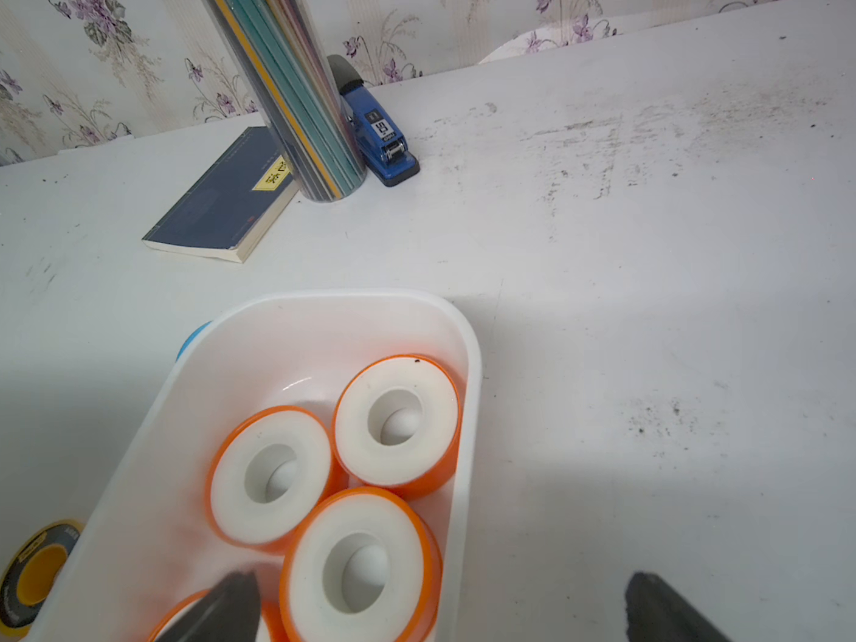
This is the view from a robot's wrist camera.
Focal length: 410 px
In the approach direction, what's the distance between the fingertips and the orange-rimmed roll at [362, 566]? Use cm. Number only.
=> 7.5
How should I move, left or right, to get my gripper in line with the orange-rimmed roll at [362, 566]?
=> left
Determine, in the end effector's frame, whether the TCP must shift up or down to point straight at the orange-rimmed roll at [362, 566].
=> down
